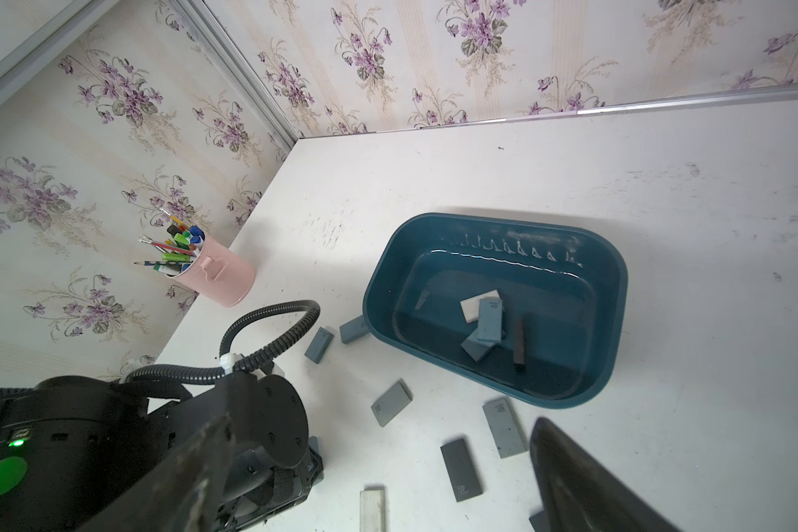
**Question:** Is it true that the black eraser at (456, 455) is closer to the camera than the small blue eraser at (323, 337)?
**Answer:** Yes

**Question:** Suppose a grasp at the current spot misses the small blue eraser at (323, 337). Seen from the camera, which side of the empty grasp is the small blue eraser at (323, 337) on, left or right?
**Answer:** Left

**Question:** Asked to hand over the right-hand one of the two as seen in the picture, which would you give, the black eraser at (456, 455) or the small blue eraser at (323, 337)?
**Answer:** The black eraser

